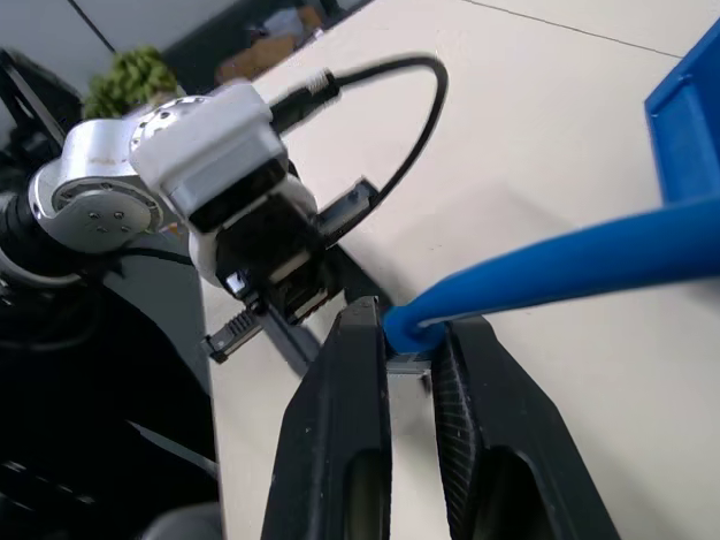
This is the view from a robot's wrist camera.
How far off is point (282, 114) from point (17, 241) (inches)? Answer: 7.4 in.
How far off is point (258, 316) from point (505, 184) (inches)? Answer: 7.5 in.
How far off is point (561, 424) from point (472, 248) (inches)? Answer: 8.7 in.
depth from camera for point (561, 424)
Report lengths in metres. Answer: 0.063 m.
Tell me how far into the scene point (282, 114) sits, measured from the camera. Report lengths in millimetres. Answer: 164 mm.
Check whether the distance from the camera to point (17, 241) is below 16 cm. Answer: No.
